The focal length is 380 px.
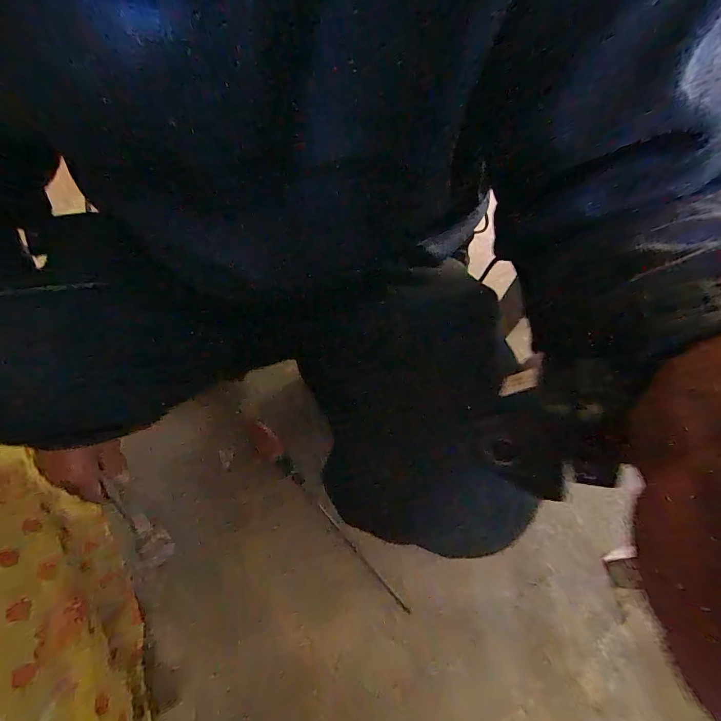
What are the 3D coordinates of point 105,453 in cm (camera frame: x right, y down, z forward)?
(-31.2, 11.4, 46.0)

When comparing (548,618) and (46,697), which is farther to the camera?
(548,618)

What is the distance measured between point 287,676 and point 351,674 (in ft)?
0.28

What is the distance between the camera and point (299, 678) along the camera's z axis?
50.1cm

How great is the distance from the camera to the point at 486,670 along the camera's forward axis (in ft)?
1.61

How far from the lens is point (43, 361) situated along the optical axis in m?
0.33

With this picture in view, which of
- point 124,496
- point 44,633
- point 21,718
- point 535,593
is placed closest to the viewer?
point 21,718

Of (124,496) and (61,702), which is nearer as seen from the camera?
(61,702)

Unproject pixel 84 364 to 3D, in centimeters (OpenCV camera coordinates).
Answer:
(-26.5, 0.4, 36.0)

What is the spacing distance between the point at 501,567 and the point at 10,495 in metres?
0.62

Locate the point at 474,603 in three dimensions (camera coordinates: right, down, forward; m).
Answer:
(0.160, 0.342, 0.528)

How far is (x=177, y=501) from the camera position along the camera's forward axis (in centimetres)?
52.1

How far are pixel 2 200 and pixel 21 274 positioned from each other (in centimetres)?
6.0

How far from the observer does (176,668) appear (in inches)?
18.61

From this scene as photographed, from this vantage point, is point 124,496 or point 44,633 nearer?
point 44,633

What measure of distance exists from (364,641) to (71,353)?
1.655 feet

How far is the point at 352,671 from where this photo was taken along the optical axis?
50.0cm

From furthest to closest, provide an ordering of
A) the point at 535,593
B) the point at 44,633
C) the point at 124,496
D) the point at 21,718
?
the point at 535,593
the point at 124,496
the point at 44,633
the point at 21,718

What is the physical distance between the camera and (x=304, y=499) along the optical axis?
57.3cm

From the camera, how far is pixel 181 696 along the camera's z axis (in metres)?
0.46

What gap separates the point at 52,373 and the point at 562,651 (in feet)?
2.22

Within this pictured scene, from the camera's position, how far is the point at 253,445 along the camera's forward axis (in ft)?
1.87

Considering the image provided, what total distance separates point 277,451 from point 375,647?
29.6cm
